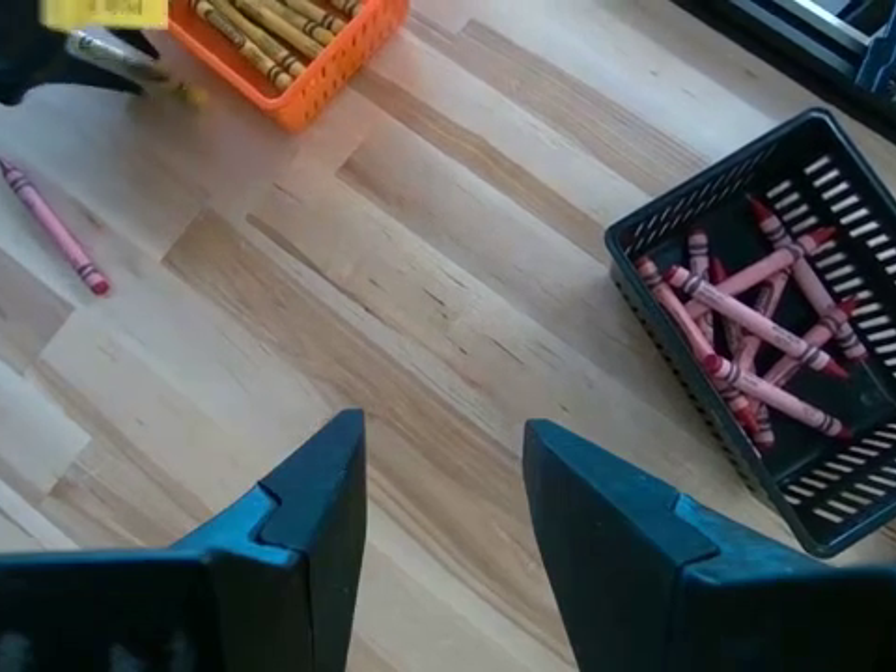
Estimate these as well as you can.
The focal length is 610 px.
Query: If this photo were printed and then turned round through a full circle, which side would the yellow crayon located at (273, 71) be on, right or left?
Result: left
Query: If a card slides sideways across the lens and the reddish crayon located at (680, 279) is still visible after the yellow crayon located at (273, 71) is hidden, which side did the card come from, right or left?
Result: left
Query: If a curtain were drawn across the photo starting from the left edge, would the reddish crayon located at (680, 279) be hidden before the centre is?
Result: no
